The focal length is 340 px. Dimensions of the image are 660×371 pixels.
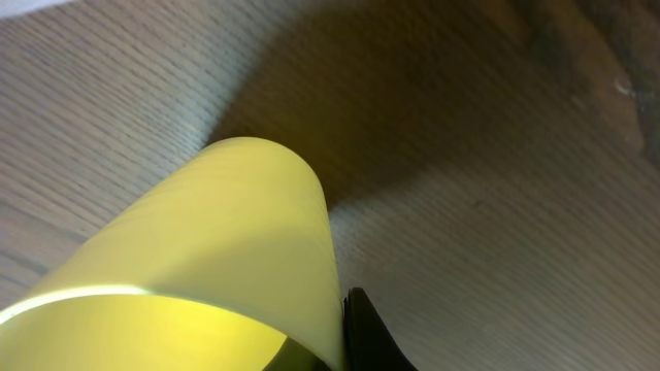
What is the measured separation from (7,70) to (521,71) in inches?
7.30

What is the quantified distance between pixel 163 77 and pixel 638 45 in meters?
0.155

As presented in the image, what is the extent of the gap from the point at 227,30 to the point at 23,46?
79 mm

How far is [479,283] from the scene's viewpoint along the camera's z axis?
157 millimetres

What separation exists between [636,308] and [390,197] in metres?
0.130

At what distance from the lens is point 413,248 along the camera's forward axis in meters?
0.150

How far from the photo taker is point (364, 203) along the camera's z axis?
0.141 m

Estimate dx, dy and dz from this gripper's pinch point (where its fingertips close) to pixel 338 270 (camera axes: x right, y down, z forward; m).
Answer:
(0.004, 0.007, 0.067)

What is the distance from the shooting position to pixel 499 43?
0.103 metres

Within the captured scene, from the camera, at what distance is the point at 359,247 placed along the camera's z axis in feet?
0.504

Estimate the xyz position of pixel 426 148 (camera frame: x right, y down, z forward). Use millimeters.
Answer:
(35, -14, 125)

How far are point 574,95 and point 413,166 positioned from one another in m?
0.057

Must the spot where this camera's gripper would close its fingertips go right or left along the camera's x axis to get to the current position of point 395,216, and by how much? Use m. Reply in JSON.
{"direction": "right", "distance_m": 0.028}

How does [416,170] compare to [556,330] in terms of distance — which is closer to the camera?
[416,170]

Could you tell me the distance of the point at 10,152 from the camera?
0.147m

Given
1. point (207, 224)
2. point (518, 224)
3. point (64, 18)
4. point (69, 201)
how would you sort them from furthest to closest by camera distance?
point (69, 201) → point (518, 224) → point (64, 18) → point (207, 224)

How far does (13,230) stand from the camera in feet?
0.571

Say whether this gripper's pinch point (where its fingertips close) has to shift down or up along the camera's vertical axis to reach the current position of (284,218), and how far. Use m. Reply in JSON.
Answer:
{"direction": "up", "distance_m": 0.025}

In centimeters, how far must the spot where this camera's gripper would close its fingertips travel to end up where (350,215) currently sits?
5.4

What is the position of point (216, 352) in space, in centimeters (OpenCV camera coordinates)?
(-4.0, 5.8, 11.6)

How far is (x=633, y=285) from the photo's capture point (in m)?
0.147

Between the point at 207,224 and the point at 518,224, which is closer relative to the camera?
the point at 207,224

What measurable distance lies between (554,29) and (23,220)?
24.4 centimetres

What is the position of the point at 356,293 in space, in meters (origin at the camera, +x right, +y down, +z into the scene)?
(0.006, 0.027, 0.086)

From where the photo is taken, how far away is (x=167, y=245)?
0.221 feet

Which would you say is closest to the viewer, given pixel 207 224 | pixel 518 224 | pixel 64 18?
pixel 207 224

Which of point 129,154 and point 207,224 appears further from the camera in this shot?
point 129,154
